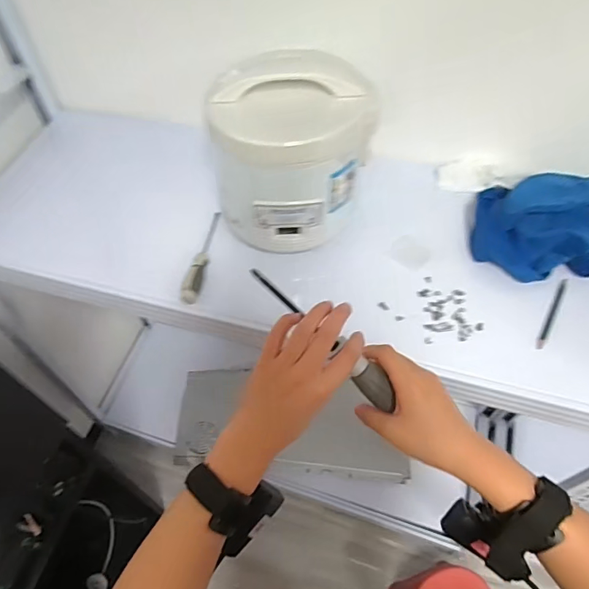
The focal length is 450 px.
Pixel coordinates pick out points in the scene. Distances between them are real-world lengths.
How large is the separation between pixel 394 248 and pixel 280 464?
78.8cm

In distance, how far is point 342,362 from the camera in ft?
1.229

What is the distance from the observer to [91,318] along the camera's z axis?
127.4 centimetres

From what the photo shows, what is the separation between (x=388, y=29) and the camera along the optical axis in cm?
79.9

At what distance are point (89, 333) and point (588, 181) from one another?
1188mm

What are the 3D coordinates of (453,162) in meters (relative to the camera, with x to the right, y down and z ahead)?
(0.256, -0.209, 0.808)

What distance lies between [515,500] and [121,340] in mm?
1321

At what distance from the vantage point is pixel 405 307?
25.59 inches

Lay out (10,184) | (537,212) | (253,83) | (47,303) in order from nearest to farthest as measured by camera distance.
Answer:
(253,83) → (537,212) → (10,184) → (47,303)

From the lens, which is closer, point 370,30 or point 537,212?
point 537,212

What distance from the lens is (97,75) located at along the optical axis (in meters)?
0.978

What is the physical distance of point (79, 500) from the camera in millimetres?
836

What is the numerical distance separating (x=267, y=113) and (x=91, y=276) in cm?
67.5

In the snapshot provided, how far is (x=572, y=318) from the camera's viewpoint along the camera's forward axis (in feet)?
2.244

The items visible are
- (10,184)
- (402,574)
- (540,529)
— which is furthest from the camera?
(402,574)

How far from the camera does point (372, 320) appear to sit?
0.634 m

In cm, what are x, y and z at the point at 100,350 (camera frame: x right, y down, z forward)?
(-60.2, 17.7, 133.6)

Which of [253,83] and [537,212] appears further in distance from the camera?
[537,212]

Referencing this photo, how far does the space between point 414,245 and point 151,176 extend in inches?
27.78

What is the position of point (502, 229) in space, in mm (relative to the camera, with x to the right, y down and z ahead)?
(292, -86, 693)

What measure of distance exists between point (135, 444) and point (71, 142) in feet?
3.142

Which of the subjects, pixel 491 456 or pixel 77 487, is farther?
pixel 77 487

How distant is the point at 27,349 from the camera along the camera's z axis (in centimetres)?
101.8
